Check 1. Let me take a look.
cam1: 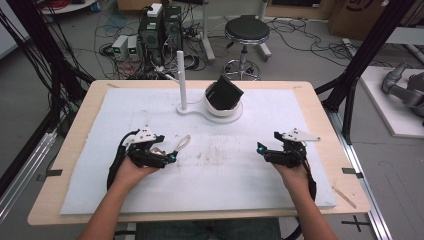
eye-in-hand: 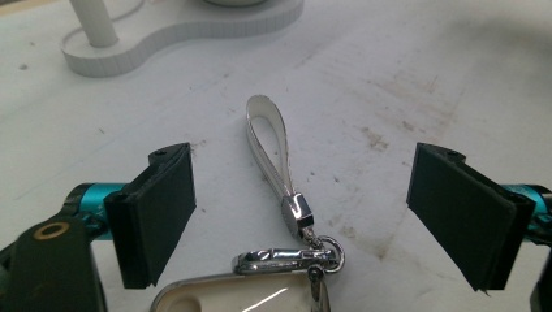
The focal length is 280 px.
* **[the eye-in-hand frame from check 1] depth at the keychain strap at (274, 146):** 7.0 inches
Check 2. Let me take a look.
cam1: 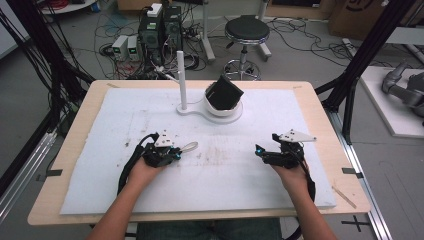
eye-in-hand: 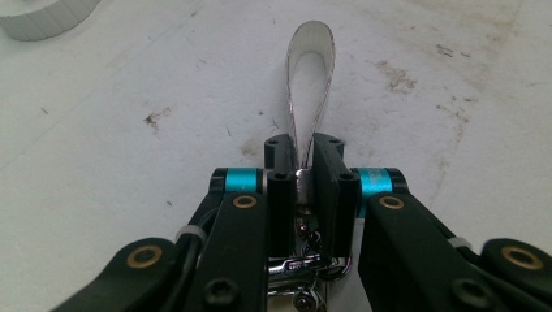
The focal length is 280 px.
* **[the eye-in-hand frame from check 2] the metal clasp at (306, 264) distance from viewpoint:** 3.0 inches
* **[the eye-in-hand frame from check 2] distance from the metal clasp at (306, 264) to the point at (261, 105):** 3.1 inches
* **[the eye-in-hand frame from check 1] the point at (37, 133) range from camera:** 6.7 inches
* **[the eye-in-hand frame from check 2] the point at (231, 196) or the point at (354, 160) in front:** the point at (231, 196)
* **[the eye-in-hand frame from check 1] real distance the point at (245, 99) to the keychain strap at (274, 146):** 1.9 inches
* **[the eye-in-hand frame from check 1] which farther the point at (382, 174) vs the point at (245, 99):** the point at (245, 99)
